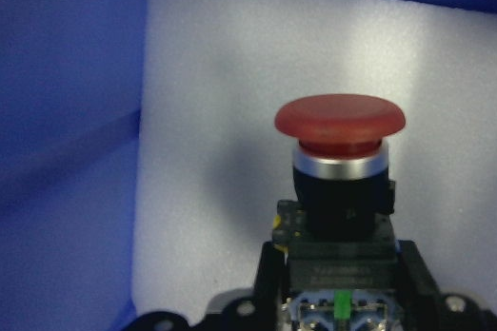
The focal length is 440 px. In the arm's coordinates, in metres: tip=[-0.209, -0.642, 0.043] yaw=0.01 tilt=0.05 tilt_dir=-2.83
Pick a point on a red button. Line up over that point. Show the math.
Red button: at (340, 119)
Going straight down, the gripper lands at: (338, 267)
Gap right in the picture ~ 0.002 m
Gap up in the picture ~ 0.058 m
Picture right, in the arm's axes = (cos(yaw), sin(yaw)) = (cos(0.01), sin(0.01)) = (1.000, 0.010)
Picture up, in the arm's axes = (-sin(yaw), cos(yaw)) = (-0.010, 1.000)
Move = gap right * picture right + gap up * picture up = 0.002 * (1.000, 0.010) + 0.058 * (-0.010, 1.000) = (0.001, 0.058) m
New position = tip + move = (-0.209, -0.642) + (0.001, 0.058) = (-0.208, -0.584) m
Distance to move = sqrt(0.001**2 + 0.058**2) = 0.058 m
Lined up already (within 0.02 m)? 0.058 >= 0.02, so no
